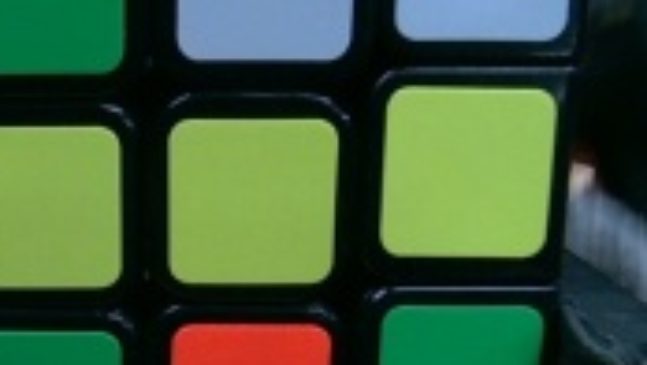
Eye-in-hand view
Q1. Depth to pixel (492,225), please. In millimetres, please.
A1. 85 mm

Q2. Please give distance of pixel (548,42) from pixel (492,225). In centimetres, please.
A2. 1.8 cm

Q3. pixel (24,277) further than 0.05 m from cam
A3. Yes

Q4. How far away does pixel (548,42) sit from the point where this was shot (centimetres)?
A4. 8.4 cm

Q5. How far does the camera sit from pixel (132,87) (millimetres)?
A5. 77 mm

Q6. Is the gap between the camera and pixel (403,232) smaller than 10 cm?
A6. Yes

